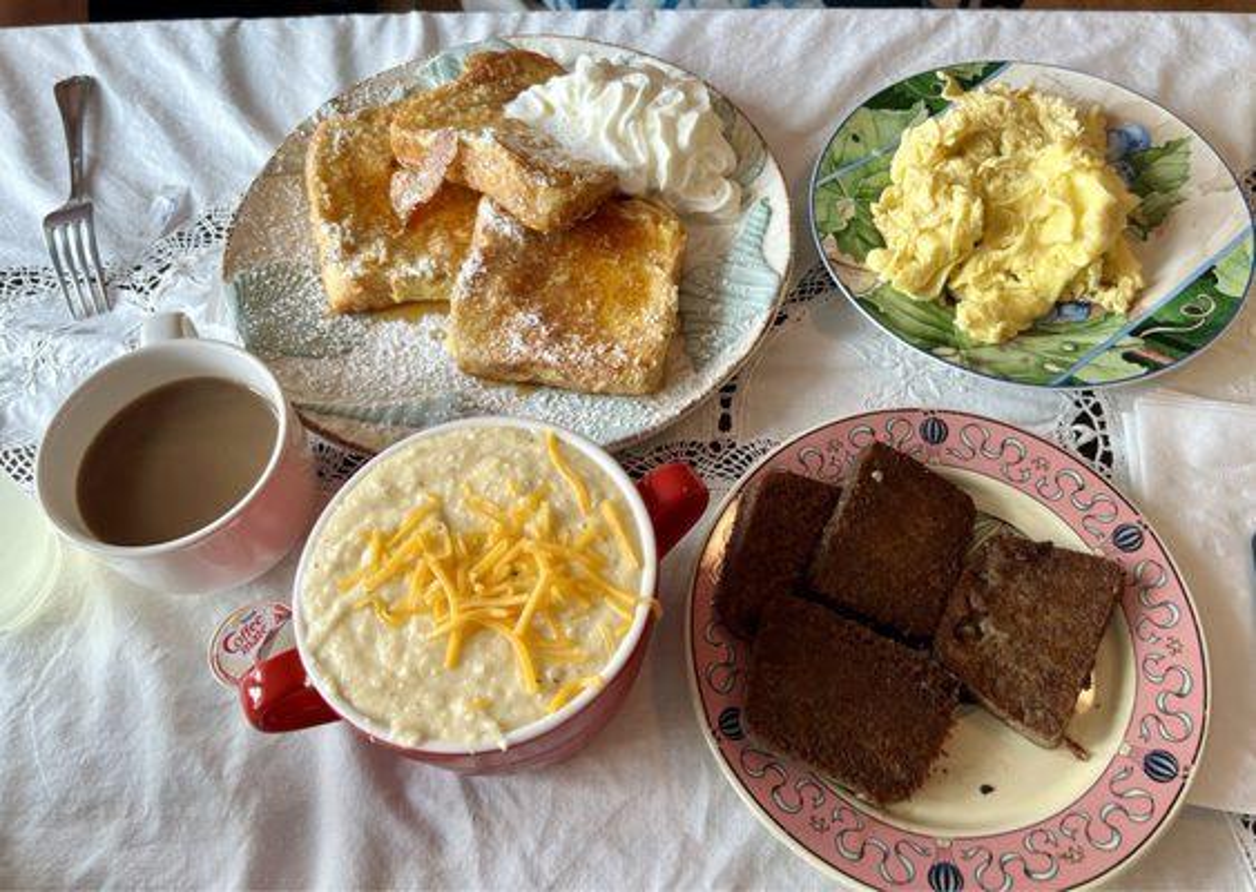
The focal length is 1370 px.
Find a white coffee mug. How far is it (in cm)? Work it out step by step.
Pixel: (226, 534)
Edge pixels: (90, 377), (279, 558)
Size in pixels = √((279 - 90)² + (558 - 377)²) = 262 px
Real size ≈ 10.3 cm
Distance = focal length · real size / size in pixels = 1370 · 10.3 / 262 = 53.9 cm
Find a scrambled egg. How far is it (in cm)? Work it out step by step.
Pixel: (1007, 212)
Edge pixels: (886, 188), (1125, 237)
Size in pixels = √((1125 - 886)² + (237 - 188)²) = 244 px
Real size ≈ 11.2 cm
Distance = focal length · real size / size in pixels = 1370 · 11.2 / 244 = 62.9 cm
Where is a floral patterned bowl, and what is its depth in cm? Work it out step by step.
Pixel: (1069, 335)
Edge pixels: (810, 192), (1248, 273)
Size in pixels = √((1248 - 810)² + (273 - 192)²) = 445 px
Real size ≈ 20.4 cm
Distance = focal length · real size / size in pixels = 1370 · 20.4 / 445 = 62.8 cm
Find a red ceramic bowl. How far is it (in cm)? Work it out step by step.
Pixel: (538, 739)
Edge pixels: (262, 730), (703, 507)
Size in pixels = √((703 - 262)² + (730 - 507)²) = 494 px
Real size ≈ 17.2 cm
Distance = focal length · real size / size in pixels = 1370 · 17.2 / 494 = 47.7 cm
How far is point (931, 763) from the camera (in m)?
0.518
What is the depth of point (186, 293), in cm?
66.5
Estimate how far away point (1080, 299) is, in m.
0.619
